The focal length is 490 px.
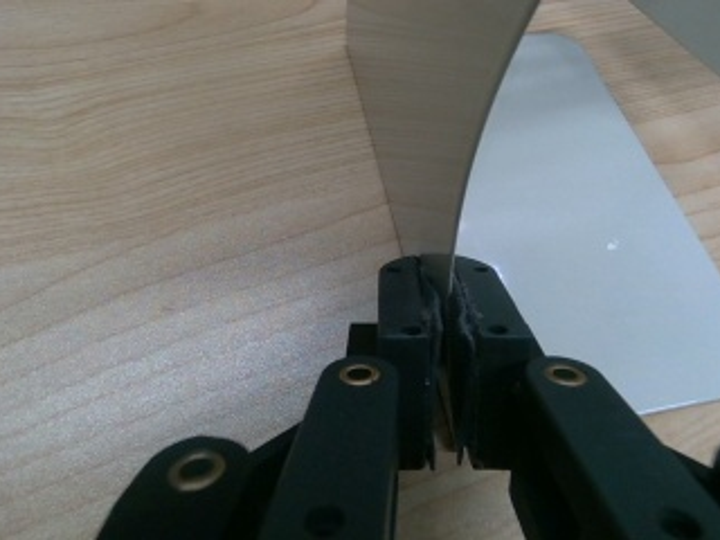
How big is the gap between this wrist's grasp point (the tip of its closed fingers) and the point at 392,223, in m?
0.03

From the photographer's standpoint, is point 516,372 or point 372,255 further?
point 372,255

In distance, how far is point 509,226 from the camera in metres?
0.13

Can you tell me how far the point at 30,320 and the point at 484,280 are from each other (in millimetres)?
96

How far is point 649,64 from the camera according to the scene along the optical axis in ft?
0.58

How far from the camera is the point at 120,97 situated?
145 mm

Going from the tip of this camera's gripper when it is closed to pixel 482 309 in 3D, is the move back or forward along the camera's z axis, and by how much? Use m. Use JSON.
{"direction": "back", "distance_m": 0.032}

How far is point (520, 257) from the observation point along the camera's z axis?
126mm

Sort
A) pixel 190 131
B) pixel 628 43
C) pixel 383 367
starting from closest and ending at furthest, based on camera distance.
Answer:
1. pixel 383 367
2. pixel 190 131
3. pixel 628 43

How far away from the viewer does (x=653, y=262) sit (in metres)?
0.13

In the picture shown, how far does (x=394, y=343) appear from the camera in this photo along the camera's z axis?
2.95 inches

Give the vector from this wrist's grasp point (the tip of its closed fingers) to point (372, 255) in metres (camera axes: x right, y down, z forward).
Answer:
(-0.012, -0.011, 0.010)

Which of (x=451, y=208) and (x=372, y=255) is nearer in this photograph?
(x=451, y=208)

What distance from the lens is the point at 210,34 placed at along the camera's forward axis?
6.47 inches

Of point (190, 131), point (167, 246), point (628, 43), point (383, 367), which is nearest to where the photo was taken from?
point (383, 367)

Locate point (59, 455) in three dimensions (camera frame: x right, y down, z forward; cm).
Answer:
(-5.6, 3.5, 9.4)

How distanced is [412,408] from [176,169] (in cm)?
9.4

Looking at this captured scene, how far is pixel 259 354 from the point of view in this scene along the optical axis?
10.8cm

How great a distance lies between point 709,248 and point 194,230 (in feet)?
0.46

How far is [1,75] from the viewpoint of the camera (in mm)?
146

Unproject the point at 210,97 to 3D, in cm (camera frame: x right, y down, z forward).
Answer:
(-4.5, -5.2, 14.9)

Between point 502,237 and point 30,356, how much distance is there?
0.369 feet

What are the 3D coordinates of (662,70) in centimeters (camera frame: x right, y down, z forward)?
(11.3, -7.4, 17.5)

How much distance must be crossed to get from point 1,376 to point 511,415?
3.91 inches

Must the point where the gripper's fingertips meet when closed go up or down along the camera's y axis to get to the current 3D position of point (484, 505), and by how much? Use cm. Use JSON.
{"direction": "down", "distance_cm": 3.9}

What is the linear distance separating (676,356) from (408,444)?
3.12 inches

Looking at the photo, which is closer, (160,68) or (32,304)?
(32,304)
